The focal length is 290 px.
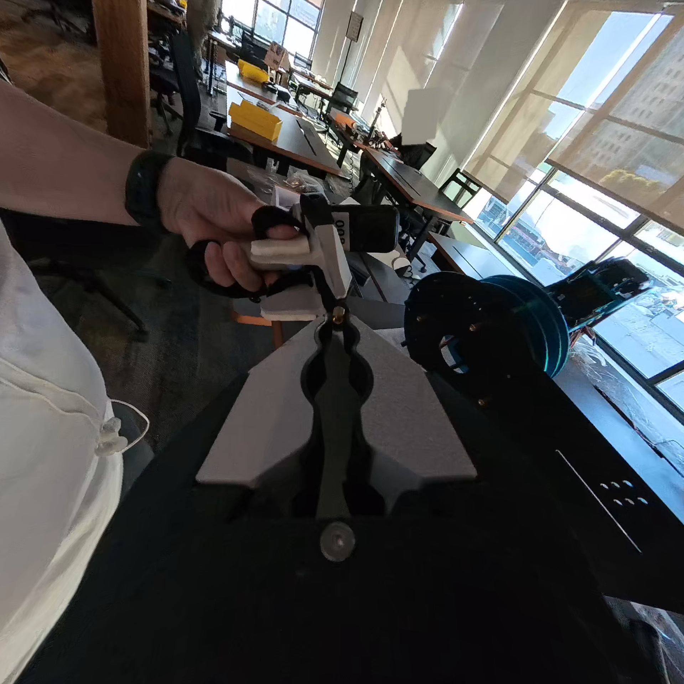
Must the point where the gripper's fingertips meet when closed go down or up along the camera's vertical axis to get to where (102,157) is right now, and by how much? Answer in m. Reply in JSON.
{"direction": "up", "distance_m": 0.140}

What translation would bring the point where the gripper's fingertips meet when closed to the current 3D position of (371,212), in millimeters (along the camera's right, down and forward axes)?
(30, -113, 125)

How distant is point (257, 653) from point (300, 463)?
1.29 inches

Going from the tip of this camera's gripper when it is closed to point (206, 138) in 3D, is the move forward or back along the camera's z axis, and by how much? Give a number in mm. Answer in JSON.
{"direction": "forward", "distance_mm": 1847}

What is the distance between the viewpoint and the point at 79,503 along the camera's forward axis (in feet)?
0.668

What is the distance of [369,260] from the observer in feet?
4.486

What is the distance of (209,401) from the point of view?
52.12 inches

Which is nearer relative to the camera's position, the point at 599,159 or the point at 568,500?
the point at 568,500

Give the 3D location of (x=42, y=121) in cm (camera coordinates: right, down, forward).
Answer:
(-24.2, -17.8, 23.2)

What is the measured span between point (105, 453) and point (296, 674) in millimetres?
292

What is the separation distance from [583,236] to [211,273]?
4.281 m

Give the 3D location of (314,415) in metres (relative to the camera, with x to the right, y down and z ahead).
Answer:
(-0.008, 0.021, 0.080)

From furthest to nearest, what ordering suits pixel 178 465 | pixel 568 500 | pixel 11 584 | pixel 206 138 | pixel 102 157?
pixel 206 138 > pixel 102 157 > pixel 568 500 > pixel 11 584 > pixel 178 465

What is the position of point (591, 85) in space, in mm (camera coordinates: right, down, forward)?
(2762, -2837, 3172)

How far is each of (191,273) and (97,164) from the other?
0.122 m

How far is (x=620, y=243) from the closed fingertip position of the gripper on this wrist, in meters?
4.127

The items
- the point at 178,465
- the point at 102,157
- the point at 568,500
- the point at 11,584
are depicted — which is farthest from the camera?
the point at 102,157

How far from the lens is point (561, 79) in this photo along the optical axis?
11.251 ft

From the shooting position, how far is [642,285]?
1.165ft

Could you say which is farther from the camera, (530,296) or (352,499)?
(530,296)

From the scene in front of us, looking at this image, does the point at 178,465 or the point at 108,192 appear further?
the point at 108,192

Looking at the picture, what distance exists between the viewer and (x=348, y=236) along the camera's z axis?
0.963 ft

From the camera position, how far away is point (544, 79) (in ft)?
11.745

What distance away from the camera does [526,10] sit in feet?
11.752

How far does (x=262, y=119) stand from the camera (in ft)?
5.853

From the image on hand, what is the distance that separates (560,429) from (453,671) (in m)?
0.218

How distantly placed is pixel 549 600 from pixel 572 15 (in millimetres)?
5671
